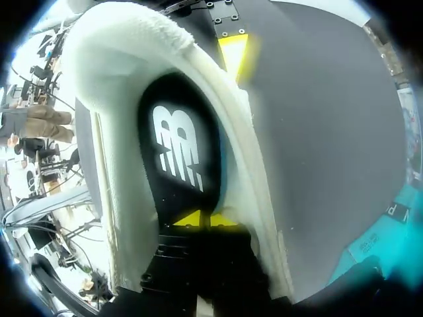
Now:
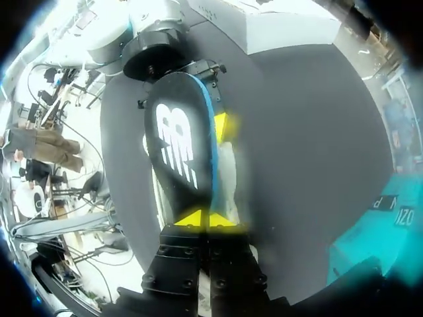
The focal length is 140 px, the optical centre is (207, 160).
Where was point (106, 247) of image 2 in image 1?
[95, 221]
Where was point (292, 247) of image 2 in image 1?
[307, 253]
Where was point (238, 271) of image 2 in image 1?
on the gripper
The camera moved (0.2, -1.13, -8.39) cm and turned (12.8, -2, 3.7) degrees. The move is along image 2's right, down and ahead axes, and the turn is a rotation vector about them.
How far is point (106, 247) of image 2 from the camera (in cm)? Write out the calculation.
Match in image 1: (95, 221)
Lens distortion: too large to triangulate
Estimated depth ≈ 64.4 cm
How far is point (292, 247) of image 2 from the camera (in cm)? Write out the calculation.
Match in image 1: (307, 253)
Lens distortion: too large to triangulate
Estimated depth ≈ 16.6 cm
